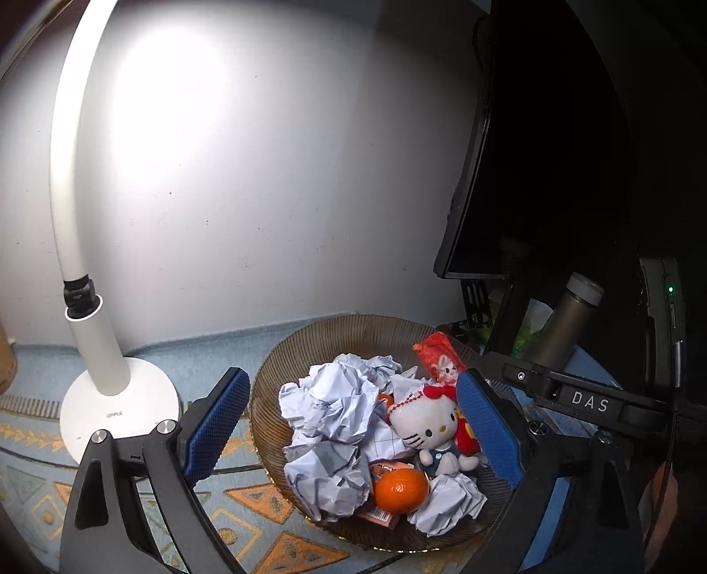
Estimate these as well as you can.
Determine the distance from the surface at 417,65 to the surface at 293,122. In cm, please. ~17.2 cm
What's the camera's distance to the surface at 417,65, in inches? ~9.1 in
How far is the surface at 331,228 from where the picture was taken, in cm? ~30.9 cm
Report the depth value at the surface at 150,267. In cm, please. ~23.4 cm
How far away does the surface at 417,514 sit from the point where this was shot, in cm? ~14.6 cm
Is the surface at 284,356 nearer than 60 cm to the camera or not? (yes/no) yes
